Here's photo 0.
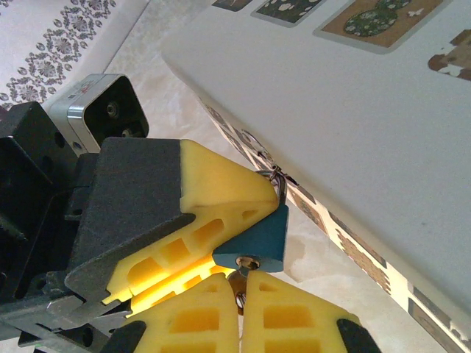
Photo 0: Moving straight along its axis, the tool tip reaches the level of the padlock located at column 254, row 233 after 0.013 meters.
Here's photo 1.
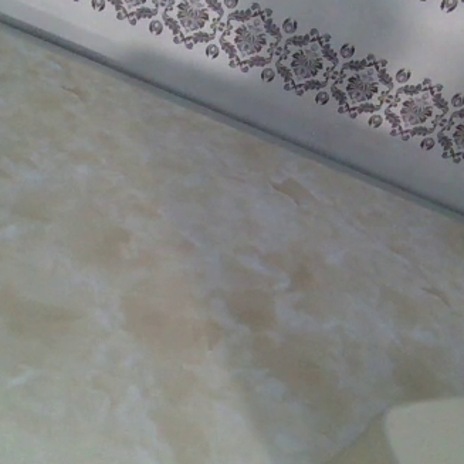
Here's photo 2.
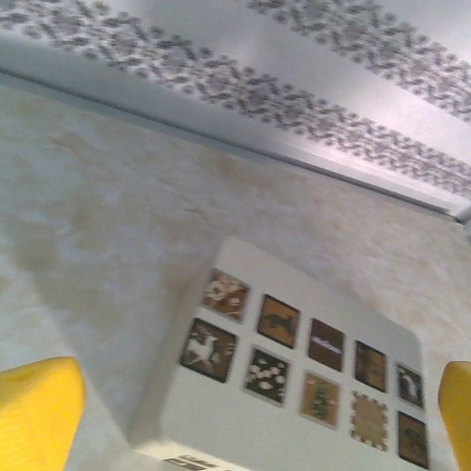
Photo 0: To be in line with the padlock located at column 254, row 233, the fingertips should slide 0.006 meters right.
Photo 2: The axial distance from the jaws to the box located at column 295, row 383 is 0.156 meters.
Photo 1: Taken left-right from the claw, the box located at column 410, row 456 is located 0.078 meters right.
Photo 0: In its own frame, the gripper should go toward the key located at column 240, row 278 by 0.001 meters right and 0.008 meters up.
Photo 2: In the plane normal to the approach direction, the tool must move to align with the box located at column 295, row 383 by 0.028 meters right and 0.166 meters down.
